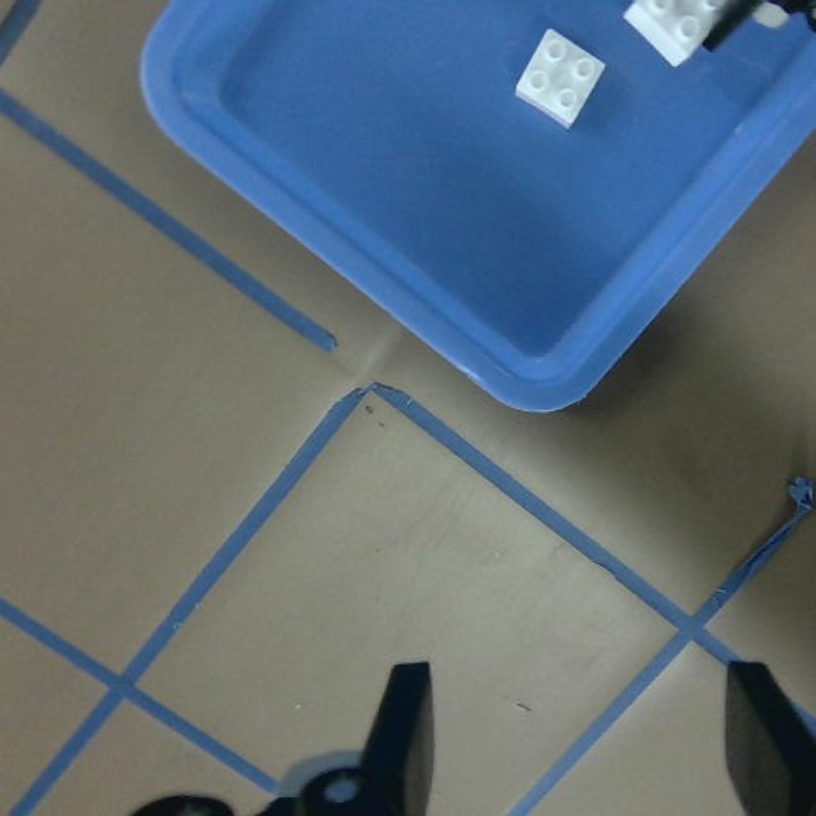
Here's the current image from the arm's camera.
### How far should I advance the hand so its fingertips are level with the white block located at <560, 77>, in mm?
Close to 244 millimeters.

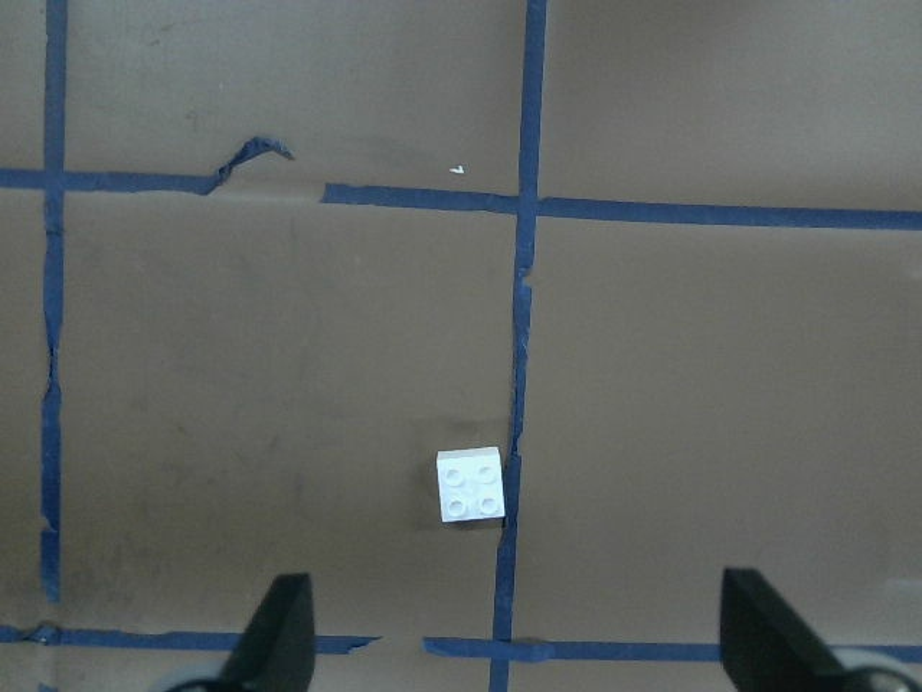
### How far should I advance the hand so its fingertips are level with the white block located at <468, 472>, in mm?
Close to 176 millimeters.

